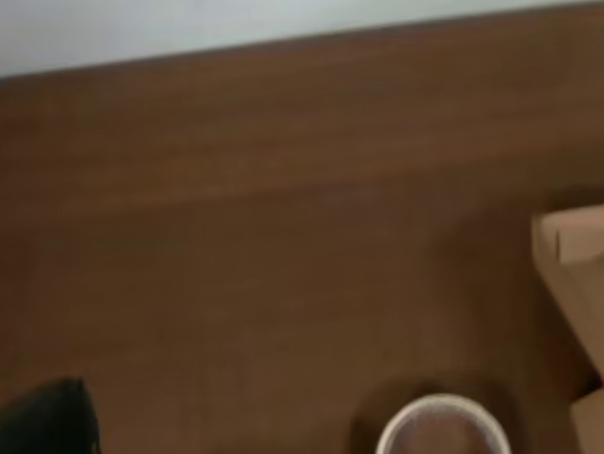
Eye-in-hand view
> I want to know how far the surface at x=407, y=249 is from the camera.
~50.2 centimeters
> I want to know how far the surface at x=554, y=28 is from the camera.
~55.7 centimeters
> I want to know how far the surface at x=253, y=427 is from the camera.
~47.3 centimeters
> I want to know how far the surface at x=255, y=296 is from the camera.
~50.9 centimeters
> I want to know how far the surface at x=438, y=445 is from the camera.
~44.5 centimeters
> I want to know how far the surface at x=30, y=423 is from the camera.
~8.9 centimeters
